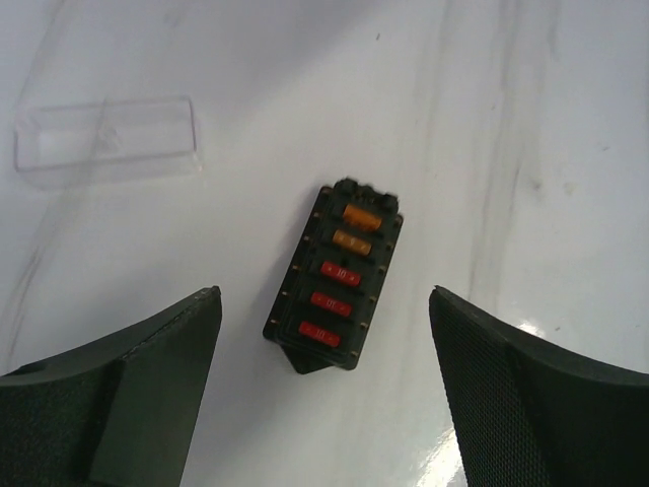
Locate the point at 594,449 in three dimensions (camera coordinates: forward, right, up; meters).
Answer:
(0.061, 0.042, -0.032)

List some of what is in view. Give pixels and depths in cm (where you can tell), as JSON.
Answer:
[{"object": "fuse box", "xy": [337, 275], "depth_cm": 19.0}, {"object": "clear lid", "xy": [106, 137]}]

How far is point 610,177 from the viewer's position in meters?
0.267

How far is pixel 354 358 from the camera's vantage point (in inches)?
7.43

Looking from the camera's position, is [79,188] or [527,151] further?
[527,151]

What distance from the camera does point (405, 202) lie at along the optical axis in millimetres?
241

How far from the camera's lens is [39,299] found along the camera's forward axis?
200mm

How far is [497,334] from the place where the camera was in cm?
9.5

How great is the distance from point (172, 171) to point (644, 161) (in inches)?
12.39

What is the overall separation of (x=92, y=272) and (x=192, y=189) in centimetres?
6.8

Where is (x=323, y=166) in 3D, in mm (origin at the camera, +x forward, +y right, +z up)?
(241, 0, 47)

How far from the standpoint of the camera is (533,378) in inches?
3.00

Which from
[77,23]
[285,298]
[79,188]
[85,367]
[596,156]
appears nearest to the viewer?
[85,367]

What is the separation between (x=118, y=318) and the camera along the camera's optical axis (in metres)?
0.202

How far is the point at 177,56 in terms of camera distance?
0.822ft

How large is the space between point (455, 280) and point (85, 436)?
7.91 inches

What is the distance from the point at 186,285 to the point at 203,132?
0.306 ft

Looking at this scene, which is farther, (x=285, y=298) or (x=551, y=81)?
(x=551, y=81)
